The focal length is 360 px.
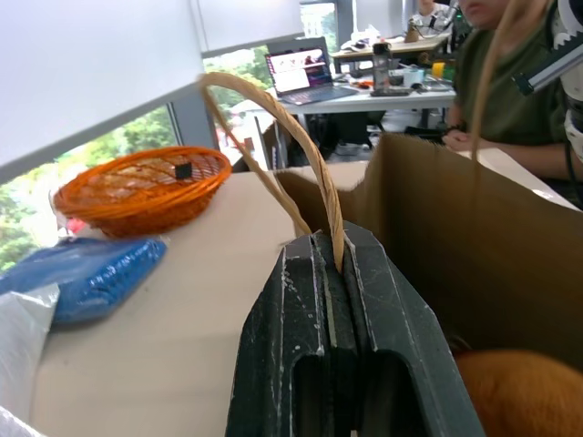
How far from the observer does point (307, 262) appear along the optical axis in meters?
0.071

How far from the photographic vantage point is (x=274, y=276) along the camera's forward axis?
0.070 m

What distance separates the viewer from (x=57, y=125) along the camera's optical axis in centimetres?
73.5

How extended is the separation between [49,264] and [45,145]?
0.402 metres

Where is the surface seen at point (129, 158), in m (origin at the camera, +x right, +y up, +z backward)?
(-0.301, 0.116, -0.672)

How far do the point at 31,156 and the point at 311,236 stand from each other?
77.8cm

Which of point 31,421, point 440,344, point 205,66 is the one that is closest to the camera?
point 440,344

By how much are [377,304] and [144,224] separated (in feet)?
1.656

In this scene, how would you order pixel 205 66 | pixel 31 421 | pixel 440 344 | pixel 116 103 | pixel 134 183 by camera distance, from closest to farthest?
1. pixel 440 344
2. pixel 31 421
3. pixel 134 183
4. pixel 116 103
5. pixel 205 66

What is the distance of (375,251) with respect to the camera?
73mm

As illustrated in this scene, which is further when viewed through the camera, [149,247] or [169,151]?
[169,151]

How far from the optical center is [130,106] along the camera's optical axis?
966mm

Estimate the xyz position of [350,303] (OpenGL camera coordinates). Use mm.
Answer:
(11, -15, -65)

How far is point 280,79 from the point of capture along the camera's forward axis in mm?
1528

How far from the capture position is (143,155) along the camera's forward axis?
683 millimetres

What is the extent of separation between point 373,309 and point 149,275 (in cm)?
45.1

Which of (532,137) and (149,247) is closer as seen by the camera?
(149,247)

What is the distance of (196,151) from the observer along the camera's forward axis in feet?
2.227

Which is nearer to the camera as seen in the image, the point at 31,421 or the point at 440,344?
the point at 440,344

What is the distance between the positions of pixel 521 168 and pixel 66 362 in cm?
72.5

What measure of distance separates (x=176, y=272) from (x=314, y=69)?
4.482 feet

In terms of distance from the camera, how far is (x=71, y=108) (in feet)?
2.525

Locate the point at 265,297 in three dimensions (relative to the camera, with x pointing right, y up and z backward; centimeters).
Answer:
(-0.5, -1.4, -6.7)
